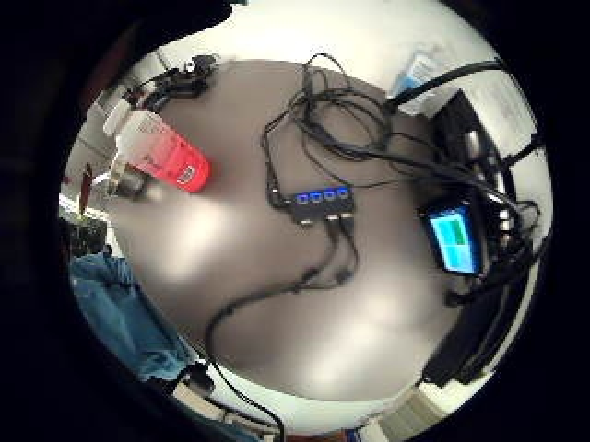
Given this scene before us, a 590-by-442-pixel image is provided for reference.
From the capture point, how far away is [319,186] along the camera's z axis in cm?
21.0

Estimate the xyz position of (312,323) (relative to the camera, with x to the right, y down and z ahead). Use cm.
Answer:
(1.9, 16.4, 17.1)

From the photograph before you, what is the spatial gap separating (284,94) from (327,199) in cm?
26.5

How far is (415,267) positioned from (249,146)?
35.9cm

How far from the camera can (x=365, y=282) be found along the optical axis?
18.1 cm

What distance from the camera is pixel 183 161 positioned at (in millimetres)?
154

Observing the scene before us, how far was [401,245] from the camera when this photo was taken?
0.618ft

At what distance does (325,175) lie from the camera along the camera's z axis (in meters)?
0.21

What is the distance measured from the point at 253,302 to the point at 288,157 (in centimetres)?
23.6

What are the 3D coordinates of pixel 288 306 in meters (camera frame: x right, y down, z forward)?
(-0.016, 0.136, 0.177)

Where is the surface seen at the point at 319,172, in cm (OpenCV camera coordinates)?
(3.2, -6.5, 21.4)

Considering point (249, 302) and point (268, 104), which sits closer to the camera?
point (249, 302)

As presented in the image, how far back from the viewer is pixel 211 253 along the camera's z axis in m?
0.20

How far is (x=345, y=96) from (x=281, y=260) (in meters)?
0.36

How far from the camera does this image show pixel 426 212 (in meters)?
0.18

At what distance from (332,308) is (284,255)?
0.11 metres

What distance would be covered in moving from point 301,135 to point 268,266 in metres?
0.22

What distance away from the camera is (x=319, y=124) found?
205 mm

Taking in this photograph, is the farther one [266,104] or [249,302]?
[266,104]

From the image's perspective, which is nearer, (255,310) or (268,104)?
(255,310)

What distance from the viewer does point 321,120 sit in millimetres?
232
